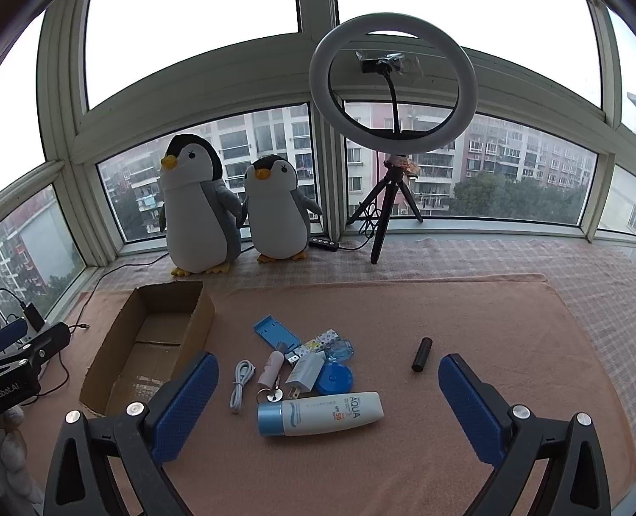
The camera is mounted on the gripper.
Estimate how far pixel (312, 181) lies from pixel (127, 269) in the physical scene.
Approx. 56.0 centimeters.

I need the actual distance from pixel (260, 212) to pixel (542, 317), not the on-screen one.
Approx. 57.2 centimeters.

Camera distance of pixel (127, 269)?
Approx. 59.6 centimeters.

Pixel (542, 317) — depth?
Approx. 33.4 centimeters.

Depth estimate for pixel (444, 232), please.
Approx. 59.0 centimeters.

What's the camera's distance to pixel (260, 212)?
Approx. 49.4 centimeters.

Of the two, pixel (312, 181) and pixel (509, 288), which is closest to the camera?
Pixel (509, 288).

